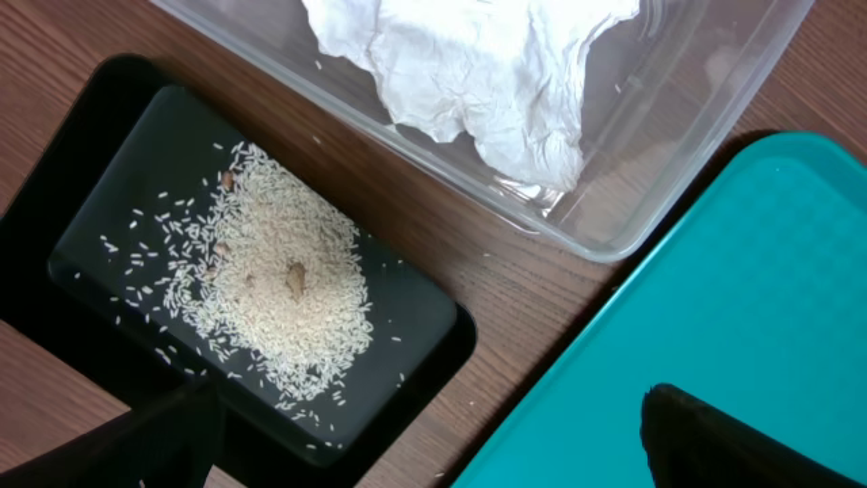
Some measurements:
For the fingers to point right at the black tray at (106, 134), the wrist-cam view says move up.
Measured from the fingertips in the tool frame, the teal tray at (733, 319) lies 210 millimetres to the right, 109 millimetres down and 184 millimetres forward.
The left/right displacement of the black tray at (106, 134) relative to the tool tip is 210 millimetres to the left.
